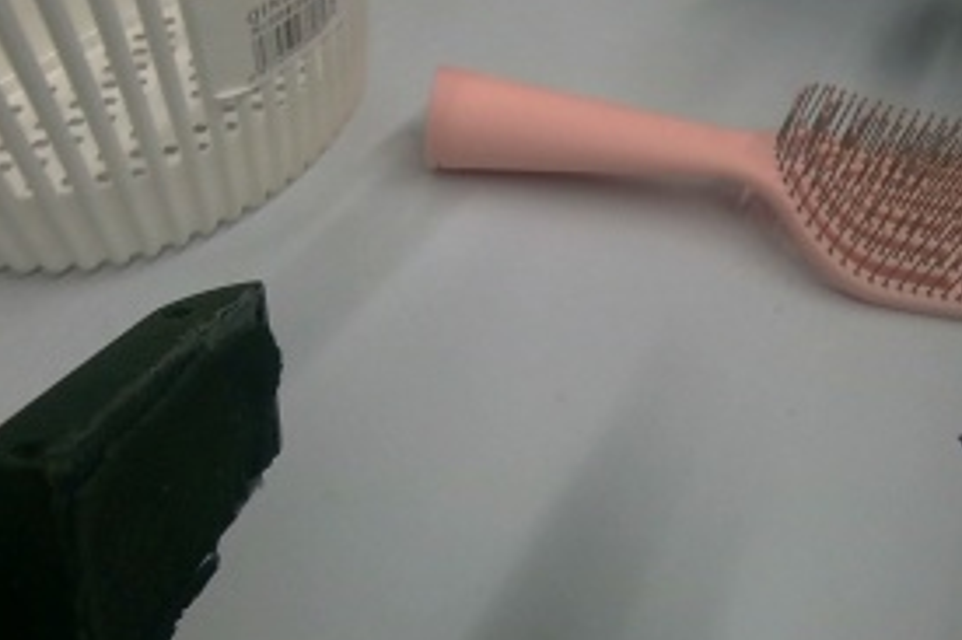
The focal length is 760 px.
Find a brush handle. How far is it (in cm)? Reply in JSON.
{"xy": [508, 127], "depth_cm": 22.4}
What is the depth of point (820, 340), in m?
0.219
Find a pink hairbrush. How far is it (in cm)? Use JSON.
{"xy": [942, 211], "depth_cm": 24.5}
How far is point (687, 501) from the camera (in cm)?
18.1
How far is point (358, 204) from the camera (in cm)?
22.6
